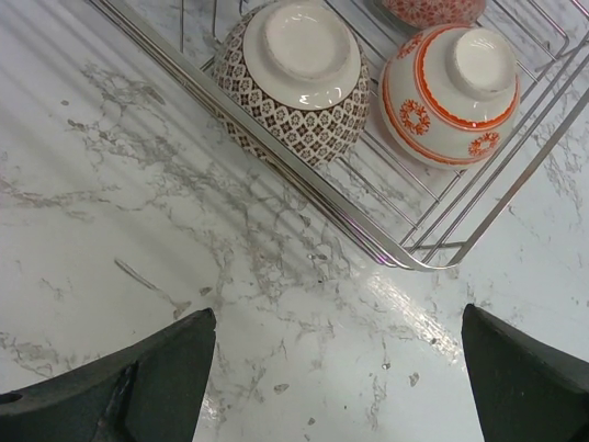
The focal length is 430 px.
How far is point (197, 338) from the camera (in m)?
0.131
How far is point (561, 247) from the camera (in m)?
0.384
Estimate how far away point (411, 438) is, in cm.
33.2
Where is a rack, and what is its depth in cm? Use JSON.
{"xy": [415, 216], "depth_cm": 35.6}
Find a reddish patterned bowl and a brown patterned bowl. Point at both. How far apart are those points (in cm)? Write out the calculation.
Reddish patterned bowl: pixel (449, 87), depth ≈ 29.3 cm
Brown patterned bowl: pixel (290, 63), depth ≈ 25.4 cm
Difference across the image ≈ 10.4 cm
Depth difference = 29.3 - 25.4 = 3.9 cm
Distance = √(difference across the image² + depth difference²) = √(10.4² + 3.9²) = 11.1 cm
